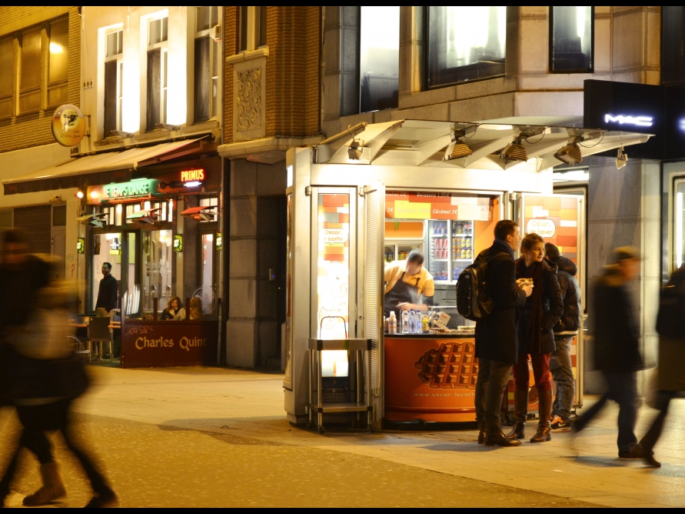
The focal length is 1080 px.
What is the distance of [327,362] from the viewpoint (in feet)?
36.6

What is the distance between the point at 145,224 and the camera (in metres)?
23.1

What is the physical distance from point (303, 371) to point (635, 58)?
6.40 metres

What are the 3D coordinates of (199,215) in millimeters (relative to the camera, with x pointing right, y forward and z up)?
(-2758, 20945, 808)

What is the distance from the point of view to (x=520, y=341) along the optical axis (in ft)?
33.1

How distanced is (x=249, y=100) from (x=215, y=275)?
3.70 m

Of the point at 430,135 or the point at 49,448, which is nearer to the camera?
the point at 49,448

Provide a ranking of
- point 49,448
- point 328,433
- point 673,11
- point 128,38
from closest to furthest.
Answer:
1. point 49,448
2. point 328,433
3. point 673,11
4. point 128,38

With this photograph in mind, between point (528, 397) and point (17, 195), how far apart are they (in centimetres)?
1977

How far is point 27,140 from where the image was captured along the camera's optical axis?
27269 mm

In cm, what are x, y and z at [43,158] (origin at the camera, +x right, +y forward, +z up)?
(-727, 2642, 238)

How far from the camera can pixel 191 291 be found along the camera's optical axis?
71.2 feet

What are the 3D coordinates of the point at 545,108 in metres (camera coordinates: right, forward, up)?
(2.66, 14.21, 1.94)

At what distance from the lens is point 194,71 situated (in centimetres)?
2176

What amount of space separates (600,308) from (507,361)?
3.44ft

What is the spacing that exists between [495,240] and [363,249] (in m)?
1.68

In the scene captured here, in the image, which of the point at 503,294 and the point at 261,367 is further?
the point at 261,367

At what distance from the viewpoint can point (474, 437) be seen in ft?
34.7

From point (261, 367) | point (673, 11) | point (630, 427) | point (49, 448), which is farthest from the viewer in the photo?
point (261, 367)

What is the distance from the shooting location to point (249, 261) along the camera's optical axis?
1978cm

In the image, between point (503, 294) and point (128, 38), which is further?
point (128, 38)

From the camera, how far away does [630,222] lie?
46.4 ft

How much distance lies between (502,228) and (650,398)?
2.04 meters
